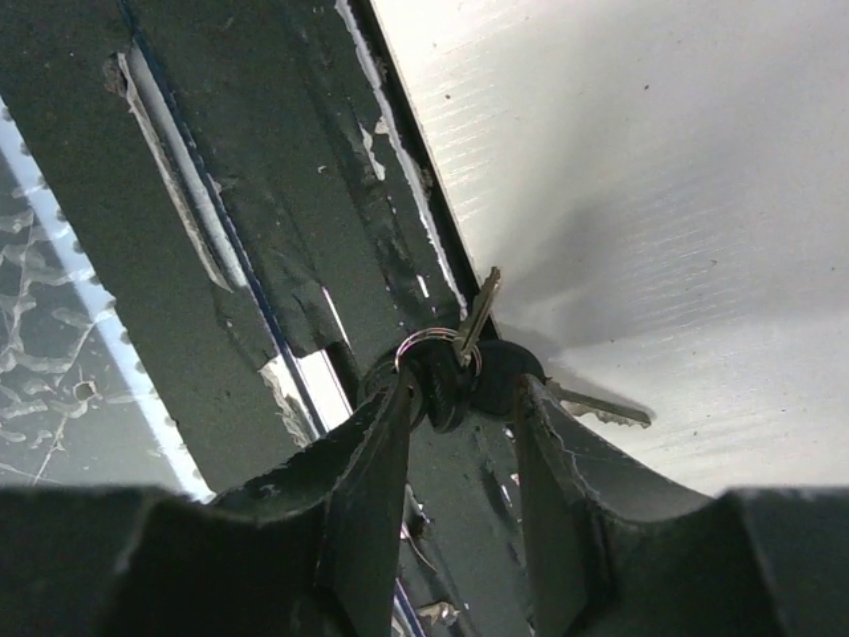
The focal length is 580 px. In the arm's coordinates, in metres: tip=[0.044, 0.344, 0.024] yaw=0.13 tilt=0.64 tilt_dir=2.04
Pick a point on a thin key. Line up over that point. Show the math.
Thin key: pixel (471, 325)
Spot straight below the gripper: (470, 369)
Offset right in the image ≈ 0.000 m
Offset up in the image ≈ 0.012 m
Image right, in the arm's axes = (cos(yaw), sin(yaw)) = (cos(0.13), sin(0.13)) = (0.992, 0.130)
Image up, in the arm's axes = (-sin(yaw), cos(yaw)) = (-0.130, 0.992)
Move = offset right * image right + offset up * image up = 0.000 * (0.992, 0.130) + 0.012 * (-0.130, 0.992) = (-0.002, 0.012) m
Goal = tip + move = (0.044, 0.344) + (-0.002, 0.012) = (0.042, 0.356) m
Distance to move = sqrt((-0.002)^2 + 0.012^2) = 0.012 m
Lined up before moving (within 0.02 m)? 0.012 < 0.02, so yes
